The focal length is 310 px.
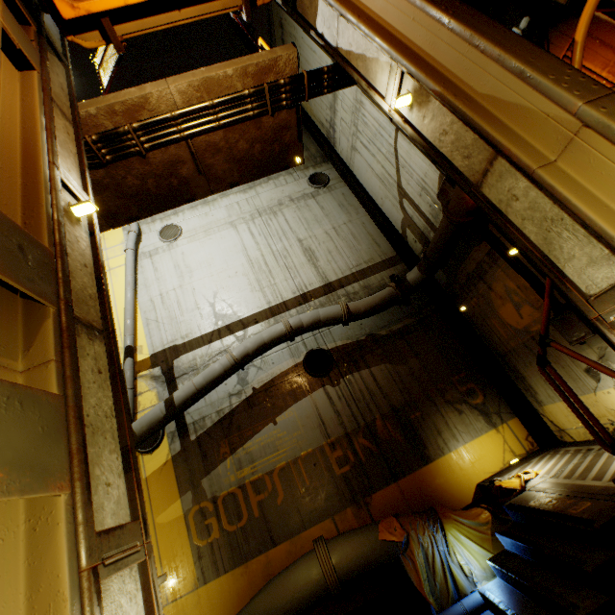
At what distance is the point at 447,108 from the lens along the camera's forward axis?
9.36 ft

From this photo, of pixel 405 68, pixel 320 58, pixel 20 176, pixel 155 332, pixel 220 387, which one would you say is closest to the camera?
pixel 20 176

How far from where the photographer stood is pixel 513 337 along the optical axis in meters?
6.89

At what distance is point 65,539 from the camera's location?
1.30m

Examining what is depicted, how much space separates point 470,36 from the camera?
221 centimetres

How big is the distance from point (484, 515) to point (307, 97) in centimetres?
829

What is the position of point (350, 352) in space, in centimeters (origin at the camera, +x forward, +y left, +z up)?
(847, -118, -123)

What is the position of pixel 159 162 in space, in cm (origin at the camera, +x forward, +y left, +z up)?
(520, 249, 245)

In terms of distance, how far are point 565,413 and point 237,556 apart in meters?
7.50

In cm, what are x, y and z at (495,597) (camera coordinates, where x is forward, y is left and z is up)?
(429, -262, -404)

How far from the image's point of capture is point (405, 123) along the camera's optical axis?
3.47 meters

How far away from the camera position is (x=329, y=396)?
7957 mm

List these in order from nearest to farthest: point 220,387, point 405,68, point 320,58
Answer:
point 405,68, point 220,387, point 320,58

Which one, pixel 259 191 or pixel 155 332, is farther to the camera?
pixel 259 191

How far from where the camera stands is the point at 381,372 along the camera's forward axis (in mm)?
8172

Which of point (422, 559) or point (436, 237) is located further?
point (436, 237)

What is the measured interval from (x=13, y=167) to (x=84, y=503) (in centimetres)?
247

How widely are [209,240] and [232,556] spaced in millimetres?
8734

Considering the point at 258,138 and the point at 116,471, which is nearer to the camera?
the point at 116,471

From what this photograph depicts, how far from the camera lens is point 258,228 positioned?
10.6 meters

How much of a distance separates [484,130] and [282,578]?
7.16 meters

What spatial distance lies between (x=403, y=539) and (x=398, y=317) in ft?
17.1

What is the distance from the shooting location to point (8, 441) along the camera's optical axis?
1.21 meters
